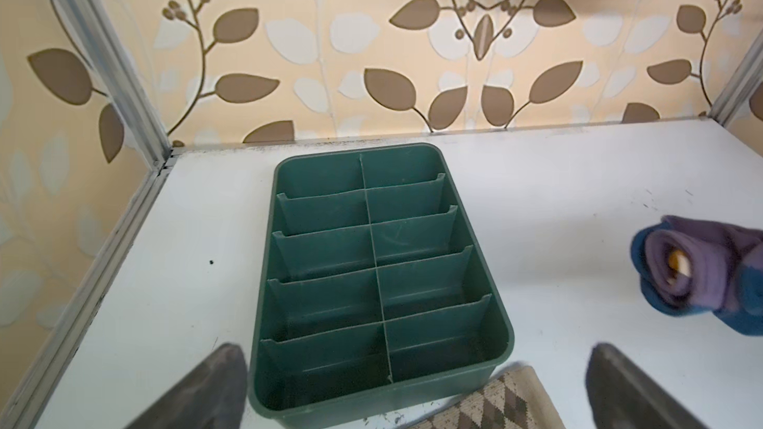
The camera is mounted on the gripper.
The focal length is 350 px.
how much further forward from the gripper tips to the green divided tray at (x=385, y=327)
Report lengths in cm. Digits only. 18.0
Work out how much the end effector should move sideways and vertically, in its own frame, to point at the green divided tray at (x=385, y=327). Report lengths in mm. left 30, down 201
